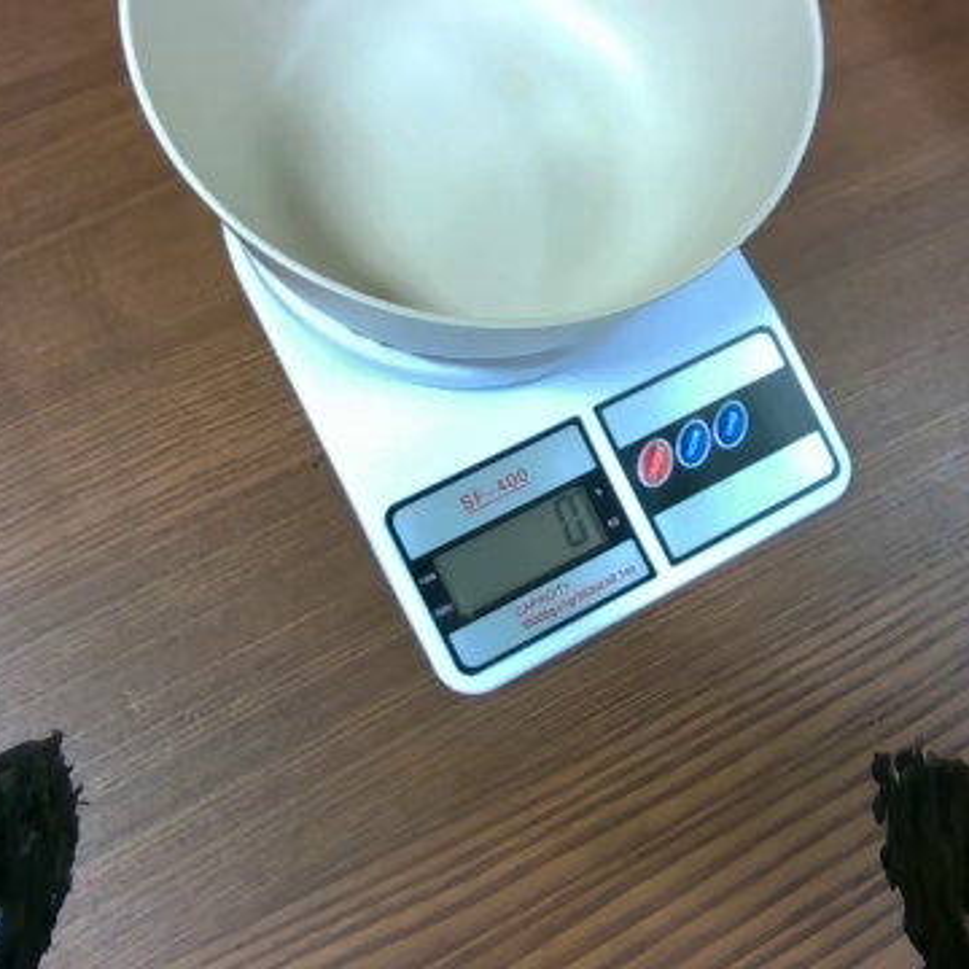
Say how far the tool tip is from the white scale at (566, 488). Report lengths in cm. Number only.
17.8

